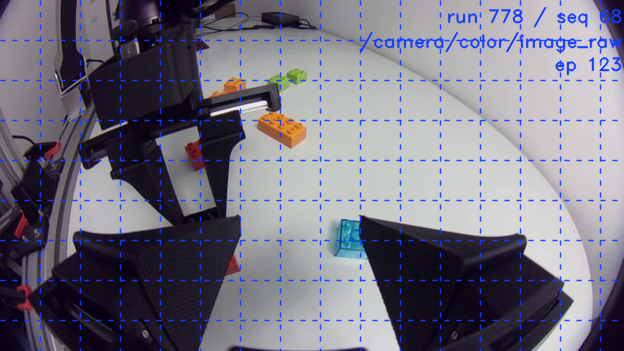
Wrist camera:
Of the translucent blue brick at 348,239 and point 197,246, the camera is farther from the translucent blue brick at 348,239.
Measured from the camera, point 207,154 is 13.4 centimetres away.
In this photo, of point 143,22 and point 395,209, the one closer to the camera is point 143,22.
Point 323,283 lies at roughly 17.2 centimetres from the camera.
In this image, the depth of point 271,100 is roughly 15.4 centimetres.
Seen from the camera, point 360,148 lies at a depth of 30.3 centimetres.
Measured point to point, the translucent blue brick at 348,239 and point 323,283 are 4.5 centimetres apart.
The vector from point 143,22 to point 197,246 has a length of 13.1 centimetres.
